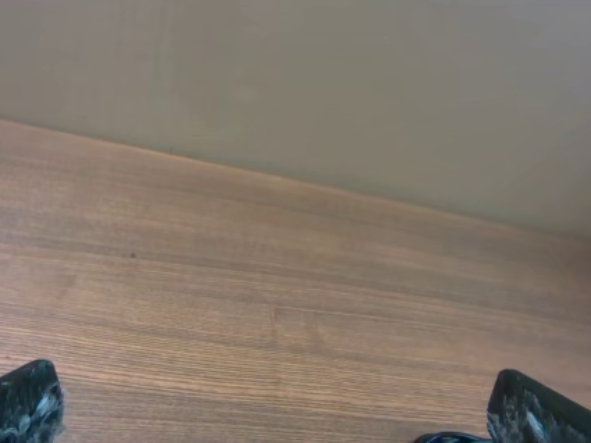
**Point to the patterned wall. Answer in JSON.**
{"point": null}

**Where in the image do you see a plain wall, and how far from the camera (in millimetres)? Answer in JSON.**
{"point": [392, 75], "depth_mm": 598}

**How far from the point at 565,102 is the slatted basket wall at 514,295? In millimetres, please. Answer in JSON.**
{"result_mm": null}

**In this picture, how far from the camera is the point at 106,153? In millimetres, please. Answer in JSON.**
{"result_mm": 550}

